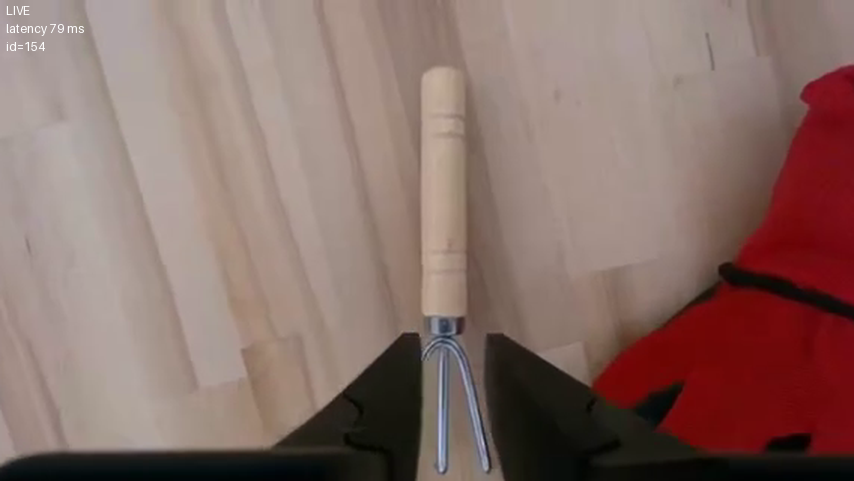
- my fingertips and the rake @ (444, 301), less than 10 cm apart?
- yes
